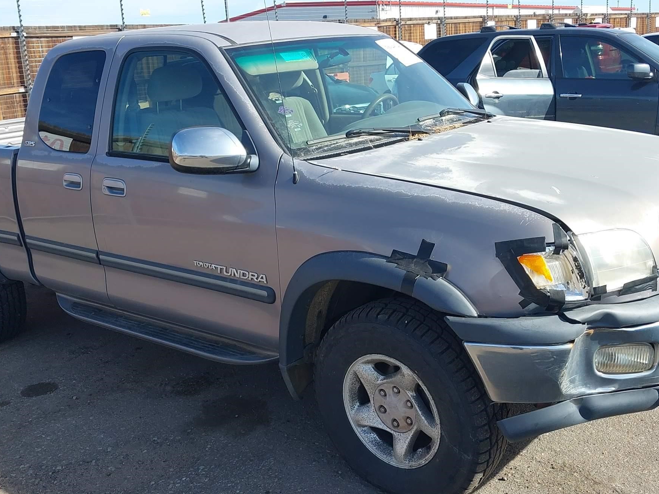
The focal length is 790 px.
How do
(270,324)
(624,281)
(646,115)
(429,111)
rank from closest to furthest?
(624,281)
(270,324)
(429,111)
(646,115)

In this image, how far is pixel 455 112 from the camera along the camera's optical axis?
14.5 ft

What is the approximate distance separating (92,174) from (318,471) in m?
1.97

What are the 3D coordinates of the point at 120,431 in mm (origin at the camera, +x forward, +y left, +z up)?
(4115, 1101, -971)

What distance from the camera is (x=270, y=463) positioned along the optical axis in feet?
12.2

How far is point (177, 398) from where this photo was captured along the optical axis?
4.46 meters

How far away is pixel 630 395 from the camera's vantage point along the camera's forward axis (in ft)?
9.58

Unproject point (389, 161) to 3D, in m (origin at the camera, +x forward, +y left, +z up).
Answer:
(3.47, -0.26, 0.37)

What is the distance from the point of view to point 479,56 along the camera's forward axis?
9.42m

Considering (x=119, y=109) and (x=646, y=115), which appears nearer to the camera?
(x=119, y=109)

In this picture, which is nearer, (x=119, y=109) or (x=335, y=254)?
(x=335, y=254)

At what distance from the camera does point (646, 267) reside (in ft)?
9.59

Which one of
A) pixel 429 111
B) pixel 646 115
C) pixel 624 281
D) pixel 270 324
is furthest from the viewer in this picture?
pixel 646 115

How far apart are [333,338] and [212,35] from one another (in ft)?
5.66

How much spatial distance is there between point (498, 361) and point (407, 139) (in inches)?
55.9

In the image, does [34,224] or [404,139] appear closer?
[404,139]

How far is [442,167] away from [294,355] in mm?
1056

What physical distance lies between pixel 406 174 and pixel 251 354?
3.92ft

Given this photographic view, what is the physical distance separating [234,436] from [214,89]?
5.70 ft

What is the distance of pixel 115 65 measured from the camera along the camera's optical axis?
4.22 m

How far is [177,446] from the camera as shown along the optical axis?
3.92 m

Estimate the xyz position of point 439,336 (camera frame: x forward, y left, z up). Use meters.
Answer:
(3.01, -0.42, -0.34)

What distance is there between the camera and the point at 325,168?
3415 mm
